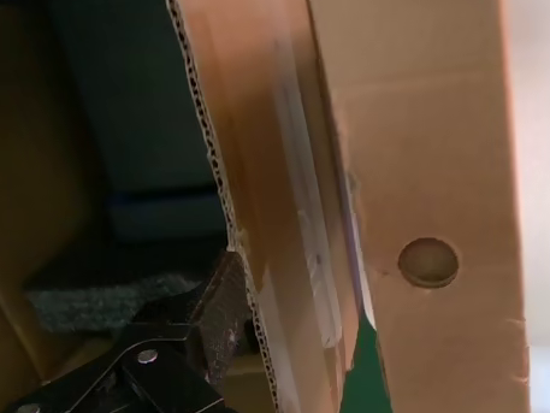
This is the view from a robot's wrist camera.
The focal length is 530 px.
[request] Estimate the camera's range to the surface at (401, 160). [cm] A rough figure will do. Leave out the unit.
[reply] 14
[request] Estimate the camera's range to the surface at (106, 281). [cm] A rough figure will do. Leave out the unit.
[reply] 38
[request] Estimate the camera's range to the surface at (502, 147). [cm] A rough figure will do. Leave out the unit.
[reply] 13
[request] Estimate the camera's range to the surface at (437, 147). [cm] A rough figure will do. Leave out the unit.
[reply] 14
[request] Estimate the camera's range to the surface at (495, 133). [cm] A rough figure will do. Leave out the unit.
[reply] 13
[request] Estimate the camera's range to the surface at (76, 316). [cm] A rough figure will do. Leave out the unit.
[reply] 38
